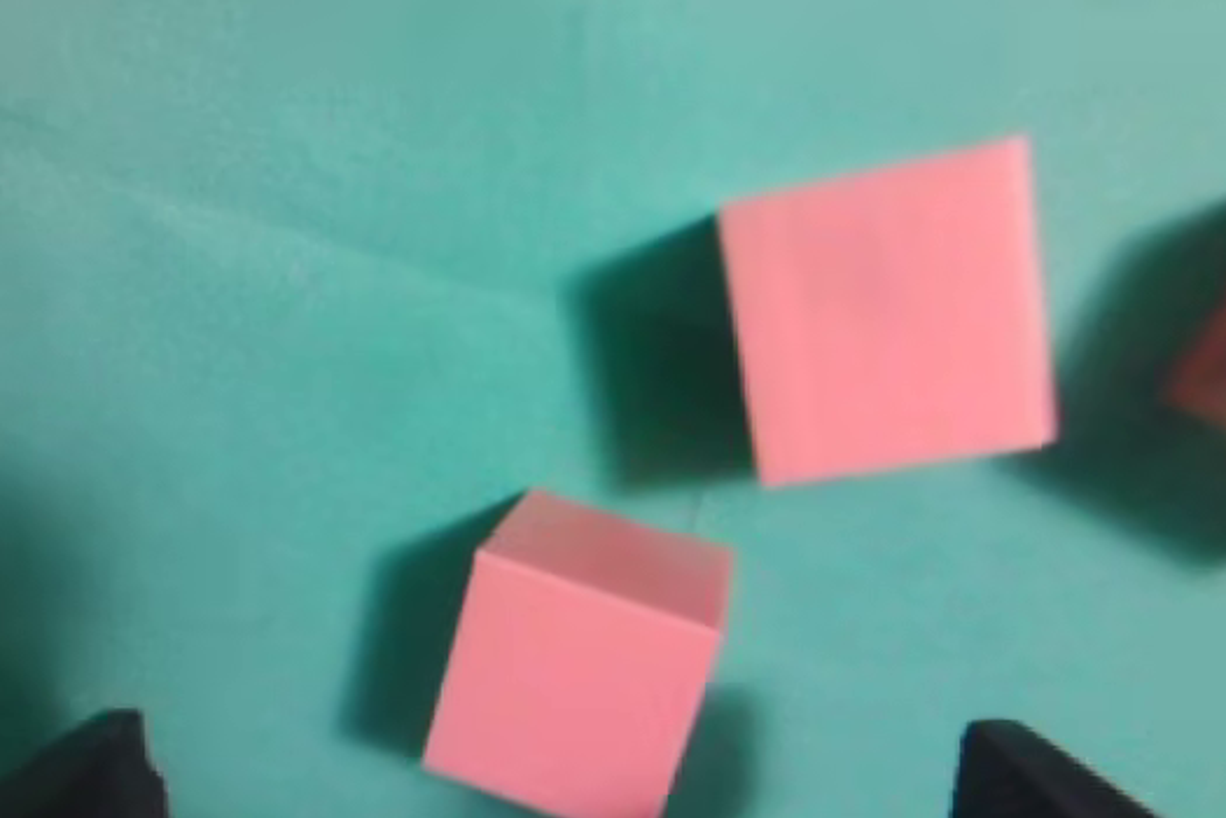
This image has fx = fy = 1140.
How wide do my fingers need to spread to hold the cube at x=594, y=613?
approx. 1.1 in

